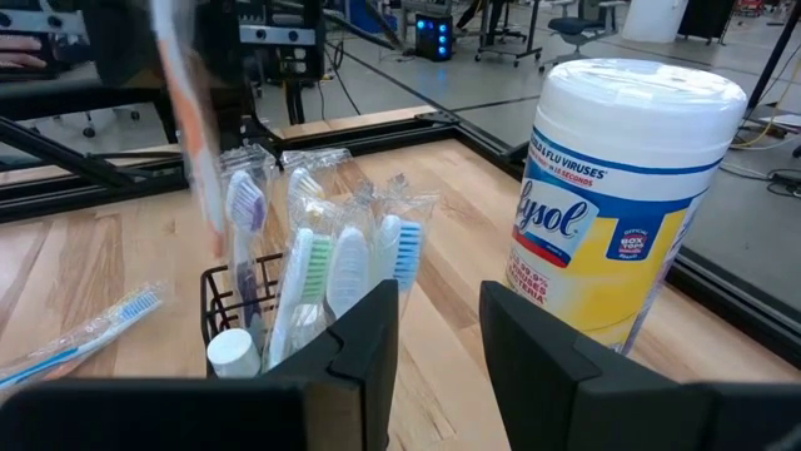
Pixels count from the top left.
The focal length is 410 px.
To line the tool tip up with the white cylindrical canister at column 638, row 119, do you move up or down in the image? Up
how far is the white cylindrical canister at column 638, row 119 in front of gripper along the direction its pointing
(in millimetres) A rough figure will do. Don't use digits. One hundred eleven millimetres
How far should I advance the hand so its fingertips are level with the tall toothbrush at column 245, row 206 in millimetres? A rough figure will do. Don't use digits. Eighty-three millimetres
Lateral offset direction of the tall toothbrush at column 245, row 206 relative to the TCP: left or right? Left
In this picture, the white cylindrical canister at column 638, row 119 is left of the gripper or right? Right
